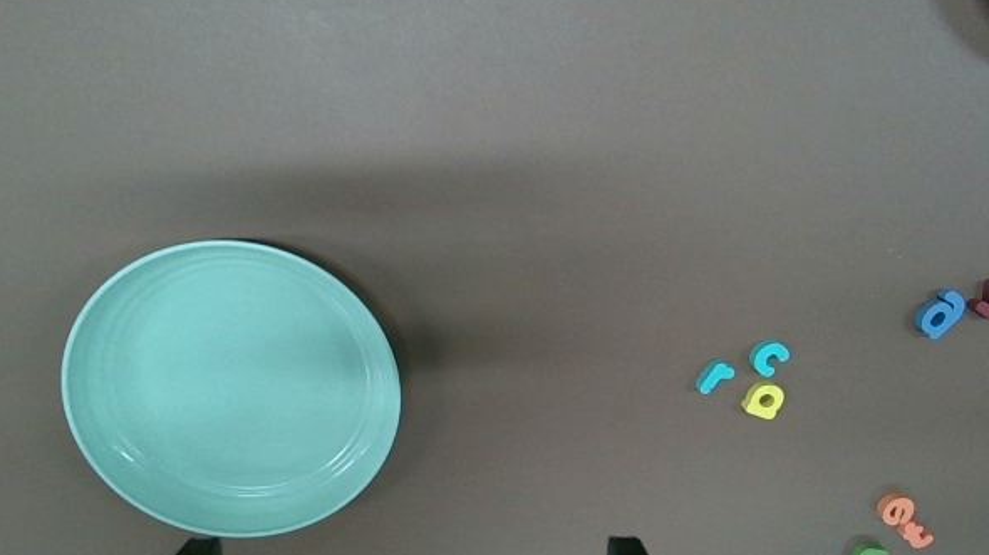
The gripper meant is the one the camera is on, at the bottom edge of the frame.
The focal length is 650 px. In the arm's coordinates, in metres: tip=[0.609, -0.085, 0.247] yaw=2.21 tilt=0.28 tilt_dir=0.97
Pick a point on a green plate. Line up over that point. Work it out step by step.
Green plate: at (230, 386)
Spot straight below the gripper: (401, 266)
Gap right in the picture ≈ -0.112 m
Gap up in the picture ≈ -0.071 m
Picture right, in the arm's axes = (cos(yaw), sin(yaw)) = (cos(2.21), sin(2.21)) = (-0.597, 0.803)
Picture up, in the arm's axes = (-sin(yaw), cos(yaw)) = (-0.803, -0.597)
Move = gap right × picture right + gap up × picture up = -0.112 × (-0.597, 0.803) + (-0.071) × (-0.803, -0.597) = (0.124, -0.048) m
New position = tip + move = (0.609, -0.085) + (0.124, -0.048) = (0.733, -0.133) m
Distance to move = √(0.124² + (-0.048)²) = 0.133 m
Already lined up (within 0.02 m)? 0.133 ≥ 0.02, so no
